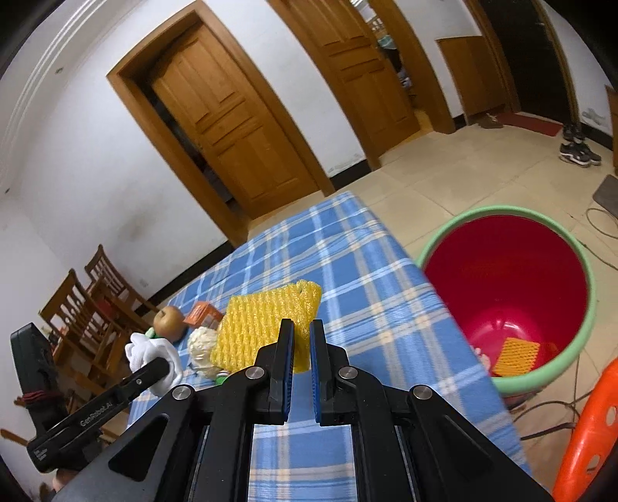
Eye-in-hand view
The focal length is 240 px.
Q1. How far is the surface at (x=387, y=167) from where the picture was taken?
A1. Close to 1.75 meters.

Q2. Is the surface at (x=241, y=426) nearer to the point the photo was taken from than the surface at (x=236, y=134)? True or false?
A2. True.

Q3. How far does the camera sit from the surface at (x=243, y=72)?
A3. About 1.39 meters.

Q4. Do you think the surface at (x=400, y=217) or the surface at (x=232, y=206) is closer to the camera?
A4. The surface at (x=400, y=217) is the nearer one.

